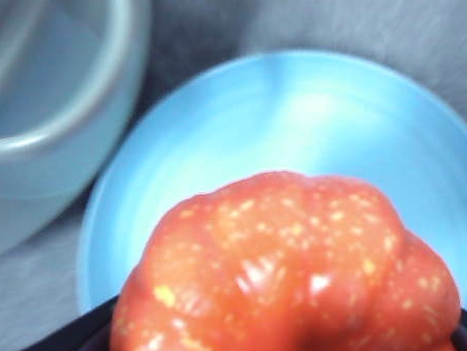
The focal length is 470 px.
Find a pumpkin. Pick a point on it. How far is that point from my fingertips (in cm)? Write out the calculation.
Where the fingertips would meet: at (279, 300), depth ≈ 13.4 cm
Pumpkin: at (286, 316), depth ≈ 8.7 cm
Ahead = object depth - fingertip depth = 8.7 - 13.4 = -4.7 cm
Right of the fingertips ≈ 0.1 cm
Down from the fingertips ≈ -0.6 cm
Total distance = √(ahead² + right² + down²) = √((-4.7)² + 0.1² + (-0.6)²) = 4.7 cm
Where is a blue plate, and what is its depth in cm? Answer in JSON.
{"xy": [417, 139], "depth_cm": 23.5}
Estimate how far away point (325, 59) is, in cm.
22.7
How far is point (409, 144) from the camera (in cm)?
23.7
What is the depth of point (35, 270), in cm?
24.5
